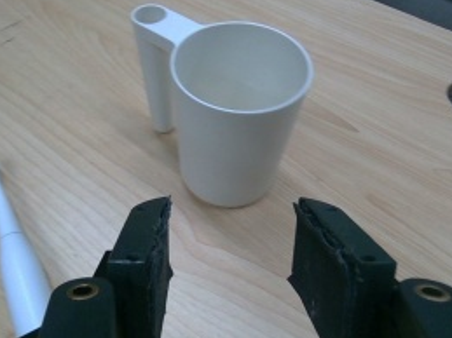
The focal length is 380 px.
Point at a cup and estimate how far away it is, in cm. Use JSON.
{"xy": [241, 117], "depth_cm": 18.5}
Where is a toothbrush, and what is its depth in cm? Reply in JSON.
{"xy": [9, 239], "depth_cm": 23.2}
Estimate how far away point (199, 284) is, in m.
0.238
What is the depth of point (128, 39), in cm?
37.1
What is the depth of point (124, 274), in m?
0.074
